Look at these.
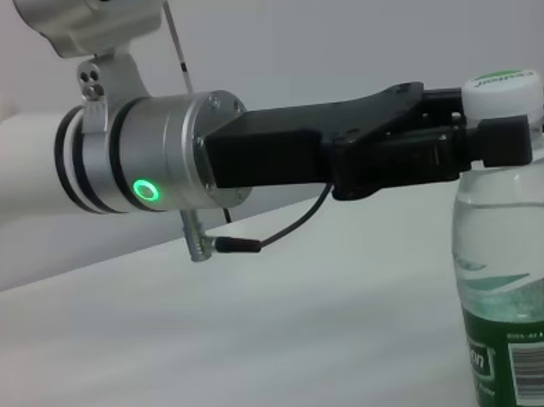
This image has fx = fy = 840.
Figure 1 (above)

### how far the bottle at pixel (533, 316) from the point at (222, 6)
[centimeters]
49.3 cm

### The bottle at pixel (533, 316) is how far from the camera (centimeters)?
33.6 cm

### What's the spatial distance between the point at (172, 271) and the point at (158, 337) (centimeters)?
11.2 cm

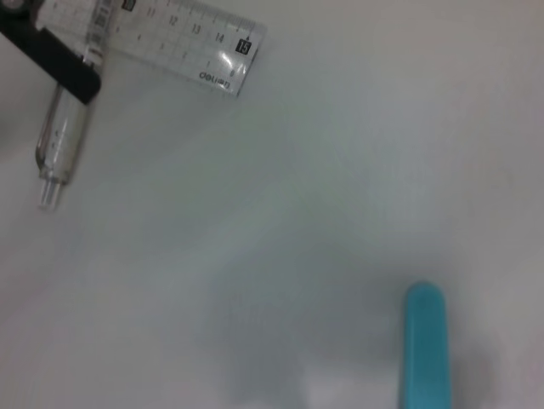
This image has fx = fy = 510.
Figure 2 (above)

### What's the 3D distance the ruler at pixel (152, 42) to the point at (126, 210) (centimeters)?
6.8 cm

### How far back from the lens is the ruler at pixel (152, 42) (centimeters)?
20.7 cm

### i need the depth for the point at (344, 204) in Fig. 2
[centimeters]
20.2 cm

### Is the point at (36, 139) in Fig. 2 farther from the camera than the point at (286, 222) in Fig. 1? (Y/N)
N

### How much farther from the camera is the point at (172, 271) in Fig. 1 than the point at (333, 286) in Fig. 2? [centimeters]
50.5 cm

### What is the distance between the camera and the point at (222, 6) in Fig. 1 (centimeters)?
75.1 cm

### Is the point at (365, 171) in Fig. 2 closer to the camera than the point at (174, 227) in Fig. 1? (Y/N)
Y

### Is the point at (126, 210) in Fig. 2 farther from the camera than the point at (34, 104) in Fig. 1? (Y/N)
N

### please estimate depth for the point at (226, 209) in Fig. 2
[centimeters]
20.5 cm

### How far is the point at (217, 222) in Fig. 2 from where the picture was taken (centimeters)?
20.4 cm

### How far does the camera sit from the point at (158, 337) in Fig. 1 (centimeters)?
60.0 cm

